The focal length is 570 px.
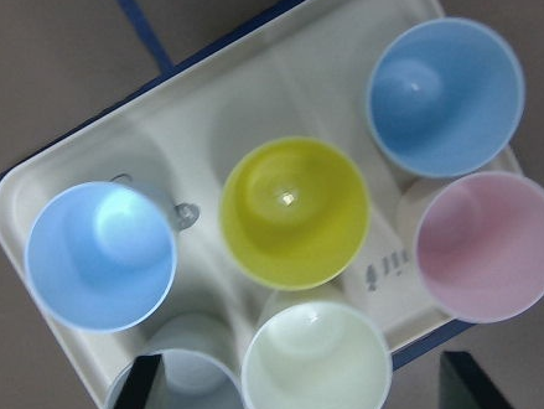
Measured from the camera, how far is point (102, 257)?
0.362 metres

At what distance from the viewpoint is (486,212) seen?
341mm

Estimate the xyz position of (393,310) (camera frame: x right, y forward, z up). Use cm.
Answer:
(7.9, 38.0, -6.8)

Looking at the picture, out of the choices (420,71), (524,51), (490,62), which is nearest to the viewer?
(490,62)

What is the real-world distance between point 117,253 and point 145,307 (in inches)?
3.09

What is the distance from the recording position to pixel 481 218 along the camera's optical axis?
0.346 meters

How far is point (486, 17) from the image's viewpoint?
14.06 inches

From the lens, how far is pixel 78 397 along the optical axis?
389 millimetres

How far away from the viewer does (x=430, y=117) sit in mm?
339

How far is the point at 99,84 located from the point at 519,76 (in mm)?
242

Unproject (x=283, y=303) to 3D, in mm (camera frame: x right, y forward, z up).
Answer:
(6, 306, -52)

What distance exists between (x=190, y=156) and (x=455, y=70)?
6.51 inches

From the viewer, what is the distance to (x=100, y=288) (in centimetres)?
33.5

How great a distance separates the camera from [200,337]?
337mm

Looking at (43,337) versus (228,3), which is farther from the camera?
(43,337)

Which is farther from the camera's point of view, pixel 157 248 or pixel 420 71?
pixel 157 248

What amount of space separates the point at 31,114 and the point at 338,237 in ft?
0.680

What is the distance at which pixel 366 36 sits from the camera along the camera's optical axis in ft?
1.149

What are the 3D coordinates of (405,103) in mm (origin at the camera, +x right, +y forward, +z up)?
(80, 343, 60)

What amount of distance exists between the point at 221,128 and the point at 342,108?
0.077 m

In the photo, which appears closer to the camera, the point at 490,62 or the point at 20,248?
the point at 490,62

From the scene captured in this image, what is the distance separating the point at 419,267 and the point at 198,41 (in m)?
0.189

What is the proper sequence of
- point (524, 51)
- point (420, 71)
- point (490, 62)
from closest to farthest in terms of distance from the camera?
point (490, 62) → point (420, 71) → point (524, 51)
